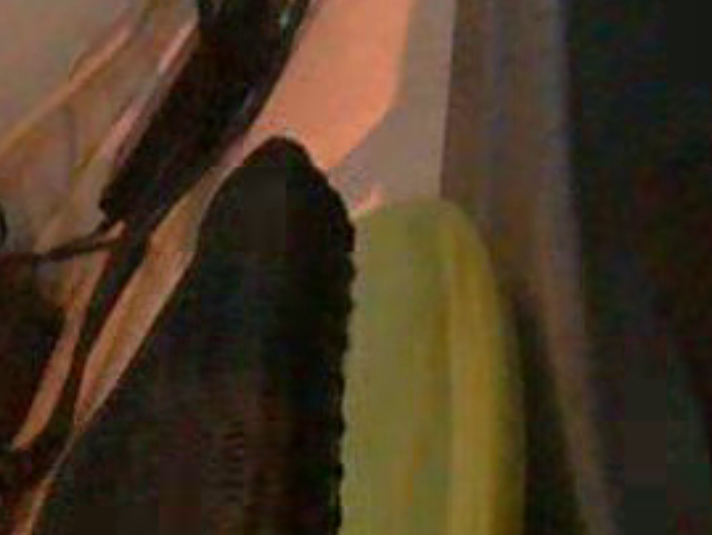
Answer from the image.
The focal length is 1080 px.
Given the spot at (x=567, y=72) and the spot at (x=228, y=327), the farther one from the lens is the spot at (x=567, y=72).
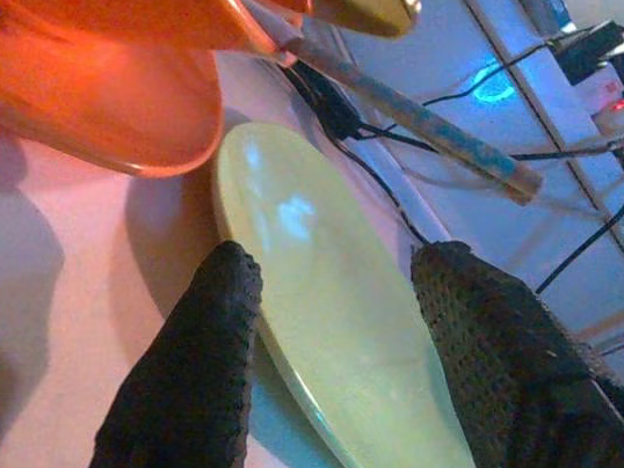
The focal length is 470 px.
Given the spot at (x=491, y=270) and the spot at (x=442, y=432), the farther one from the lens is the spot at (x=442, y=432).
